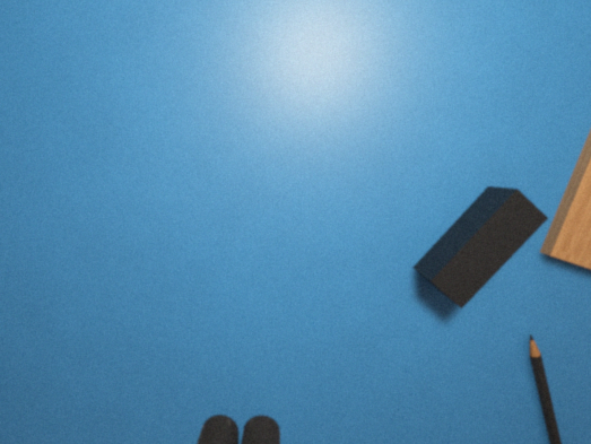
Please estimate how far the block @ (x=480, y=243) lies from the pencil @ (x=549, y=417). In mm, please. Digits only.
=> 165
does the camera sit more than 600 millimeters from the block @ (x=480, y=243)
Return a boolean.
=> False
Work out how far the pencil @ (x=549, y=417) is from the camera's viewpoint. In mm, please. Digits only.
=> 326
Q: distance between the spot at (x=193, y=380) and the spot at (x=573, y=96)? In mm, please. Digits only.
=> 348
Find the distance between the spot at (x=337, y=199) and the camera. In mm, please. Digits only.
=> 308
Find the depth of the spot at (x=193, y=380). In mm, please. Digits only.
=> 321
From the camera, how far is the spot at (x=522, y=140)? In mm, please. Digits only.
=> 307
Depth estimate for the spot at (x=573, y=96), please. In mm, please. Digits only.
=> 304
